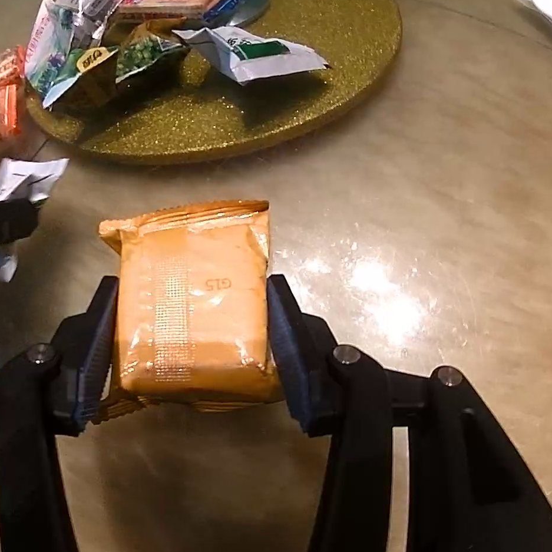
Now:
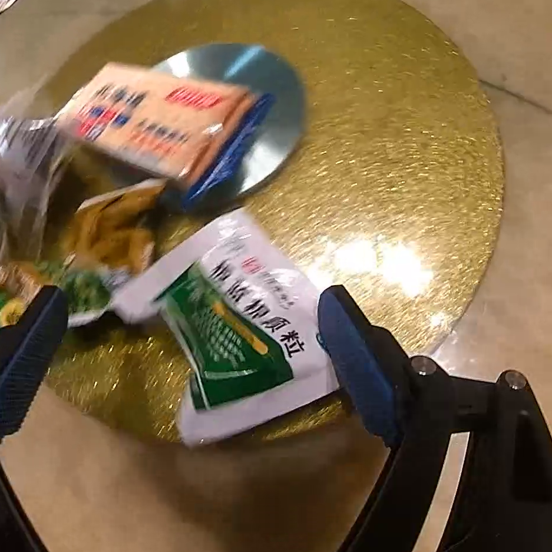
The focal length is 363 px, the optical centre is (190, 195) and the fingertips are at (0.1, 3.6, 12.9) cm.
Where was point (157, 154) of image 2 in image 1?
[184, 0]
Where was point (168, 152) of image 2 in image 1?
out of view
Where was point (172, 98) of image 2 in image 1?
out of view
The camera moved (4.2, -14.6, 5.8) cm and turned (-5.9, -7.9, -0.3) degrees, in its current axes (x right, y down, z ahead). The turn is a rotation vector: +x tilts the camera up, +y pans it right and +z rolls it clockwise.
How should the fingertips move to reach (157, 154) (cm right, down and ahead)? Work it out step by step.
Same point in image 1: (184, 0)
Lens distortion: too large to triangulate
Depth by eye ≈ 16.0 cm
Right of the camera = (x - centre x) · depth / focal length = (157 - 190) · 16.0 / 363 = -1.5 cm
Down from the camera = (y - centre y) · depth / focal length = (154 - 195) · 16.0 / 363 = -1.8 cm
From the fingertips = (right, down, depth) - fingertips = (-1.5, -1.8, 16.0) - (0.1, 3.6, 12.9) = (-1.6, -5.4, 3.1) cm
Is that point where the fingertips would close? no
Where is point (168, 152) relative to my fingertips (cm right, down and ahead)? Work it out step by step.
Same point in image 1: out of view, so can't triangulate
Depth by eye ≈ 15.8 cm
Right of the camera = (x - centre x) · depth / focal length = (168 - 190) · 15.8 / 363 = -1.0 cm
Down from the camera = (y - centre y) · depth / focal length = (152 - 195) · 15.8 / 363 = -1.9 cm
From the fingertips = (right, down, depth) - fingertips = (-1.0, -1.9, 15.8) - (0.1, 3.6, 12.9) = (-1.1, -5.5, 2.9) cm
Is that point where the fingertips would close? no
